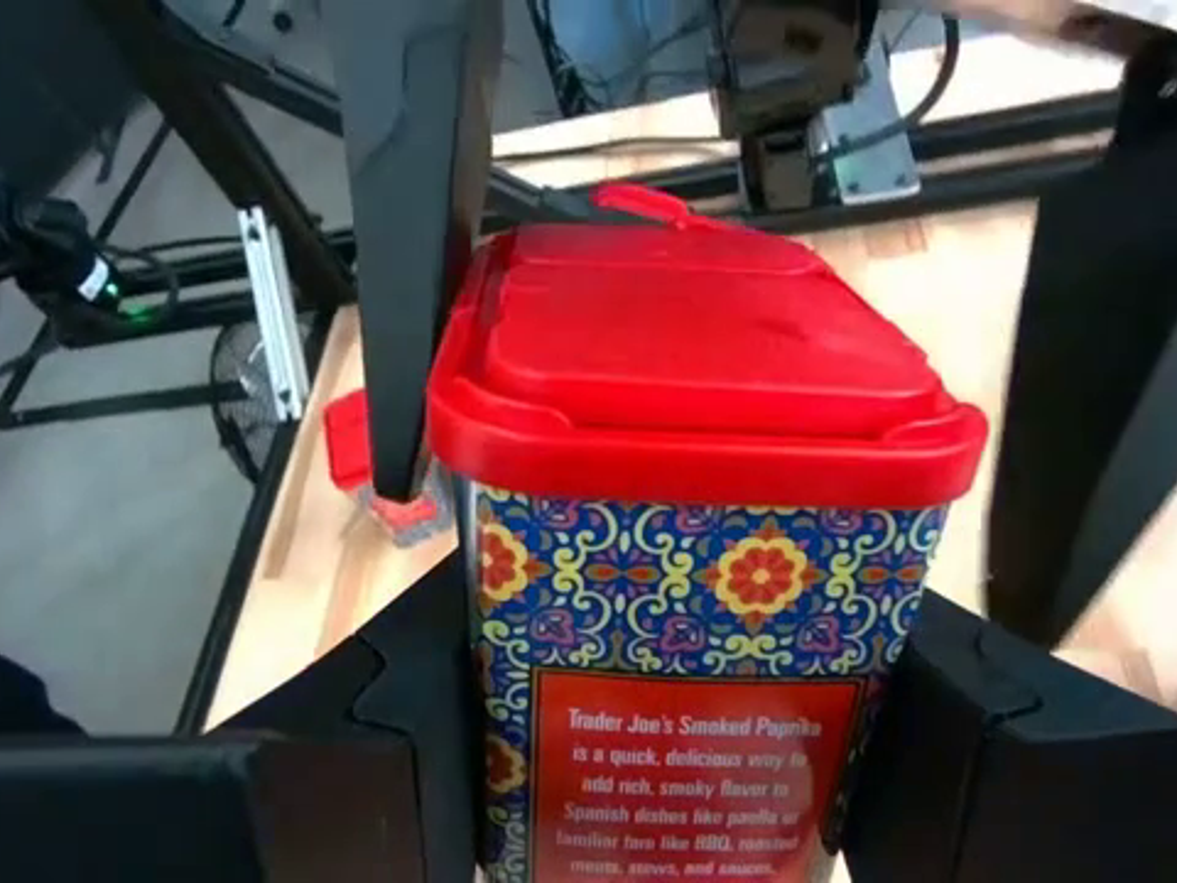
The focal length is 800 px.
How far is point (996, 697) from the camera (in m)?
0.064
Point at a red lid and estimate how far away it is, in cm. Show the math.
Location: (673, 369)
Endpoints: (440, 356), (931, 369)
Apparent span = √((931 - 440)² + (369 - 356)²) = 491 px
Actual span ≈ 4.1 cm
Distance = focal length × actual span / apparent span = 800 × 4.1 / 491 = 6.7 cm
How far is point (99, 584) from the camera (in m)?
1.645
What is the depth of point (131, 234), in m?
2.397
